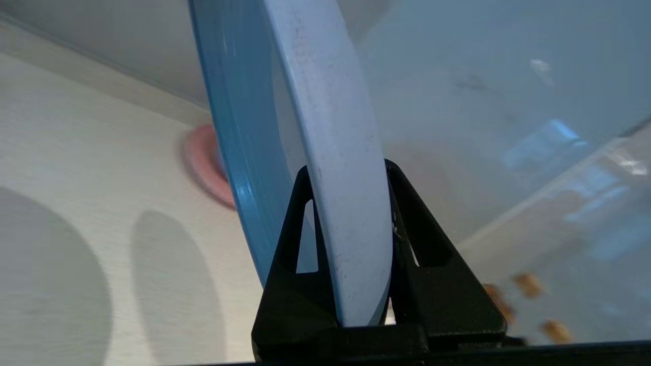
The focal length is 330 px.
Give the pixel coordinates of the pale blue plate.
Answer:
[325, 127]

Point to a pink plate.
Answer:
(203,162)

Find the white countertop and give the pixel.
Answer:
(76,178)

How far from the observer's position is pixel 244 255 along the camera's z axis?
49.6cm
